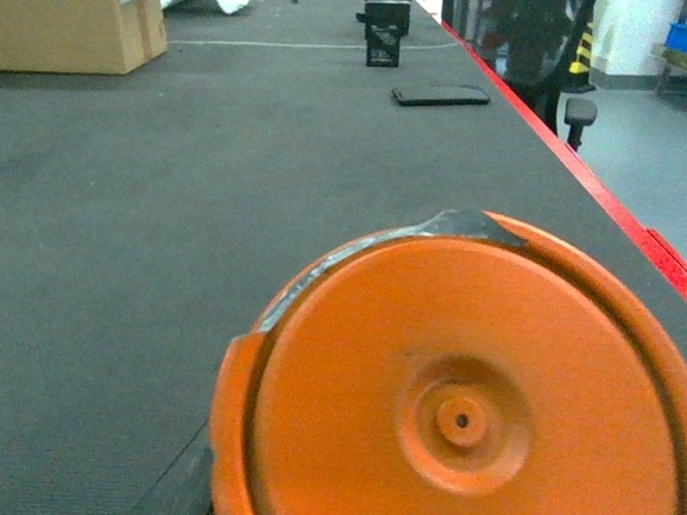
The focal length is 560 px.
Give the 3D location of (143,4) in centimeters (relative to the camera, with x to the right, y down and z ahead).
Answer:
(-44.1, -55.7, 121.0)

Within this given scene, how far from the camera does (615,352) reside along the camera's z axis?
0.07m

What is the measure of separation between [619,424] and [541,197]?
674 millimetres

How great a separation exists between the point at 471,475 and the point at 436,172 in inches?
28.11

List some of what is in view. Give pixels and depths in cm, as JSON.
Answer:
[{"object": "orange cap", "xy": [468, 409], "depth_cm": 7.0}]

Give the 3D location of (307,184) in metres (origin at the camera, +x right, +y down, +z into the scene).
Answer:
(-0.045, -0.092, 0.708)

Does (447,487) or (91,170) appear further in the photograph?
(91,170)

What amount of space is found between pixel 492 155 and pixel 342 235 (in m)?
0.34

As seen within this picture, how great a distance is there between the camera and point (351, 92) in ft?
3.53

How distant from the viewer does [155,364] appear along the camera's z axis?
16.30 inches

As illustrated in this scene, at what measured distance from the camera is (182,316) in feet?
1.53

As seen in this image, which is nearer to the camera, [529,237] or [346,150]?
[529,237]

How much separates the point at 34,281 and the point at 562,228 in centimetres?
54.1

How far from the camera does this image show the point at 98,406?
0.38m

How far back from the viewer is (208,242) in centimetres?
57.3

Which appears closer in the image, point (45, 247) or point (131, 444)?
point (131, 444)

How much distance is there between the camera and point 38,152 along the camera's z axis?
777 millimetres

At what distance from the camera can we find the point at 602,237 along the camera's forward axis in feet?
2.02
